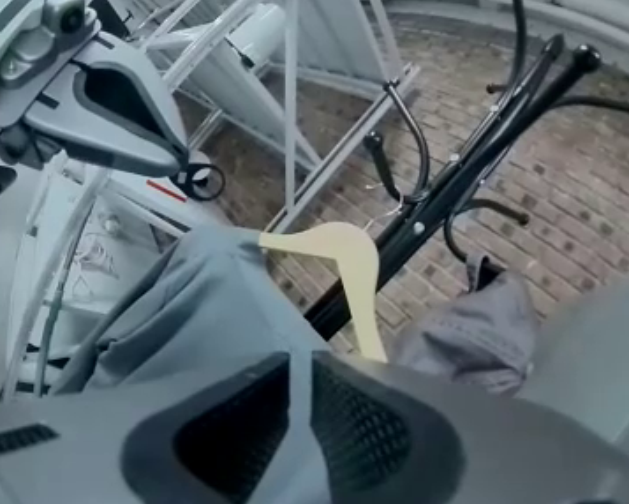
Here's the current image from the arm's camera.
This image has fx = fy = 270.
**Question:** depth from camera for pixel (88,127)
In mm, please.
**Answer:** Approximately 107 mm.

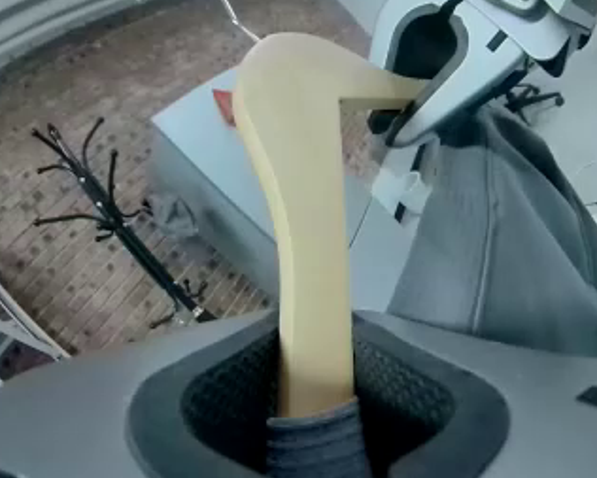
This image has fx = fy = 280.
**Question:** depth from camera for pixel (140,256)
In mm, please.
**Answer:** Approximately 853 mm.

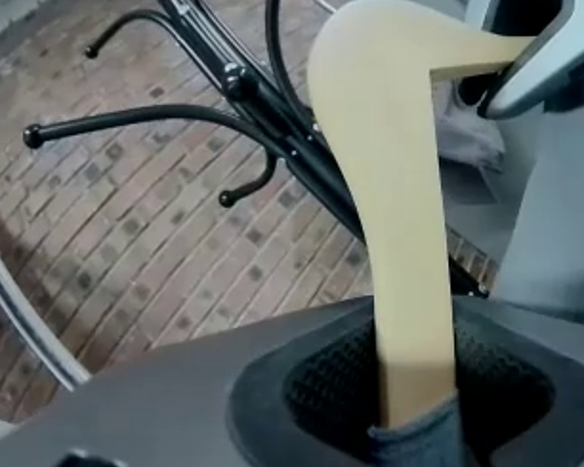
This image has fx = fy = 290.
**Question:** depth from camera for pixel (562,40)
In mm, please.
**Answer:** Approximately 75 mm.

